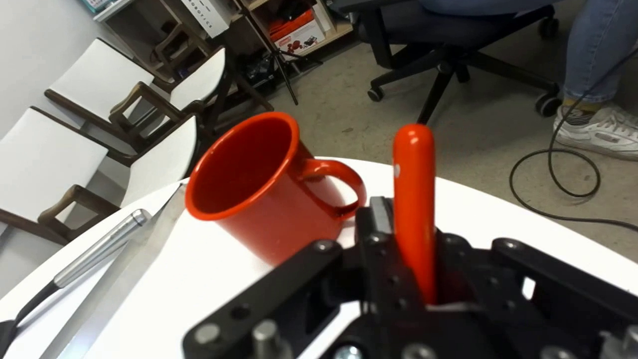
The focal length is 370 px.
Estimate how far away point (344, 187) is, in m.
0.290
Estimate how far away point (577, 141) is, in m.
1.009
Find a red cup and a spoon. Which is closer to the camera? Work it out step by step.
Red cup: at (294, 219), depth ≈ 22.7 cm
Spoon: at (414, 199), depth ≈ 11.6 cm
Comparison: 11.6 < 22.7
Closer: spoon
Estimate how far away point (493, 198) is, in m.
0.221
